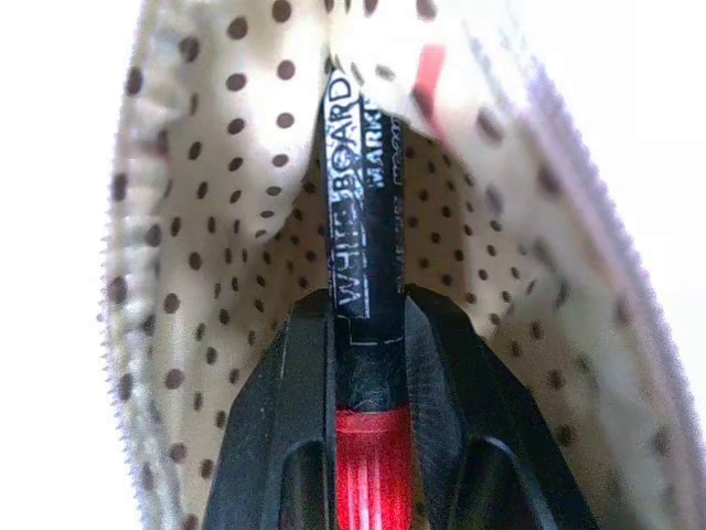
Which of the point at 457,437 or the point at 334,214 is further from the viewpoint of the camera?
the point at 334,214

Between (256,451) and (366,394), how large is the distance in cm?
3.5

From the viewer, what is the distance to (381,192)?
0.083m

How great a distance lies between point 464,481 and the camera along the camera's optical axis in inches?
2.41

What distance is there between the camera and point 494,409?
6.2 cm

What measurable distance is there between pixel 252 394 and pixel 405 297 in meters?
0.037

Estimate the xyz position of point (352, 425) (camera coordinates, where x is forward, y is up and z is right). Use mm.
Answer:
(90, -34, 1)

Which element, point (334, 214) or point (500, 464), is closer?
point (500, 464)

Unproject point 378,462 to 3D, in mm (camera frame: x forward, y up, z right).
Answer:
(92, -42, 7)

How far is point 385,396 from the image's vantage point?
0.295ft

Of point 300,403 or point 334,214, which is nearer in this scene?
point 300,403

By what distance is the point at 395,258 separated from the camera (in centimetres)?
8.7

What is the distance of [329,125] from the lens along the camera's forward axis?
0.081 metres

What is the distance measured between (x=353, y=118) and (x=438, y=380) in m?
0.048

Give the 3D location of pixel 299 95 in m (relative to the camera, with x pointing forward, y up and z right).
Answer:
(0.086, 0.033, -0.009)

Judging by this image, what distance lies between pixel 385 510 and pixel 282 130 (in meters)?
0.084

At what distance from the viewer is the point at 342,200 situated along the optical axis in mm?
84

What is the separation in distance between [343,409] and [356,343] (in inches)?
0.57

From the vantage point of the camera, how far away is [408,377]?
0.291 ft

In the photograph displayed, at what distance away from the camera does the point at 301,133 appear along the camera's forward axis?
9.1 centimetres
